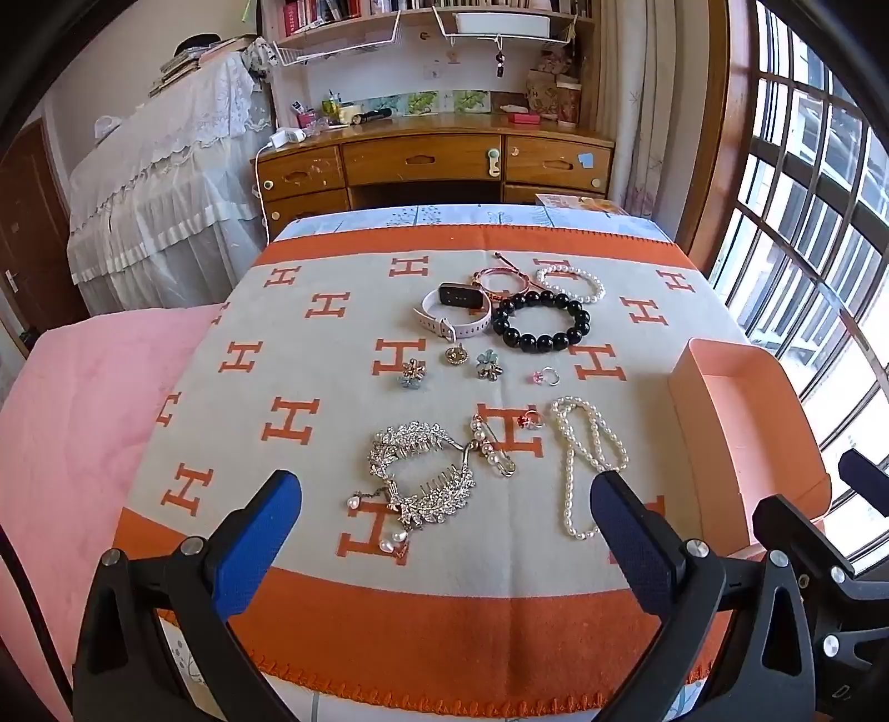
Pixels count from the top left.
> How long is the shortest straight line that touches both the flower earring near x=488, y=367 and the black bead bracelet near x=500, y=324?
About 2.5 centimetres.
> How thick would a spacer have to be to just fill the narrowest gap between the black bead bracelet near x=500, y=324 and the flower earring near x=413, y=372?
About 7.5 centimetres.
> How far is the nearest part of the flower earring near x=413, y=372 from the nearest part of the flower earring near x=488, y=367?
About 4.4 centimetres.
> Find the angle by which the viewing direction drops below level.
About 47 deg.
